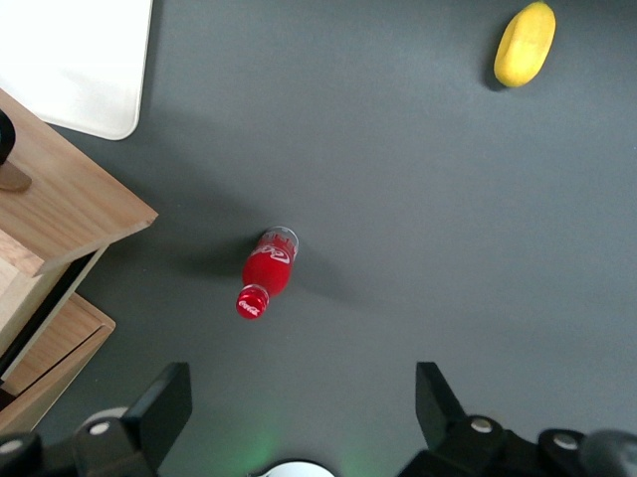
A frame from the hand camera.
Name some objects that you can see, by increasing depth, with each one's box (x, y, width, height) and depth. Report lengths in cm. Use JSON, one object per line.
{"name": "wooden drawer cabinet", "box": [0, 89, 156, 344], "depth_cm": 23.7}
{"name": "red coca-cola bottle", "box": [236, 227, 63, 92], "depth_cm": 41.1}
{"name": "yellow mango", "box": [494, 1, 62, 86], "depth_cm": 42.2}
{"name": "white tray", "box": [0, 0, 152, 140], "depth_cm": 47.0}

